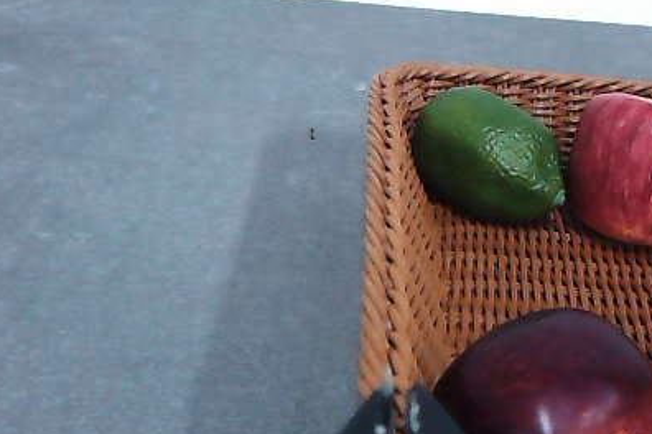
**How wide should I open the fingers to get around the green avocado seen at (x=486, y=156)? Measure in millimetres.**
57 mm, roughly.

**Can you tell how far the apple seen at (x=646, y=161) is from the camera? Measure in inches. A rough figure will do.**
Roughly 13 in.

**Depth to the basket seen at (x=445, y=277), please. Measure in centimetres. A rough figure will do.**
About 33 cm from the camera.

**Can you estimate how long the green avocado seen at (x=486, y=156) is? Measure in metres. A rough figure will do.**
That's around 0.08 m.

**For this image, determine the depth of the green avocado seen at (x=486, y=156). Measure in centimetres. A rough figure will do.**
The green avocado seen at (x=486, y=156) sits about 35 cm away.

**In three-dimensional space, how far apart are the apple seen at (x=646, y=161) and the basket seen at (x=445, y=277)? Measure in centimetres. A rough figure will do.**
I'd say 10 cm.

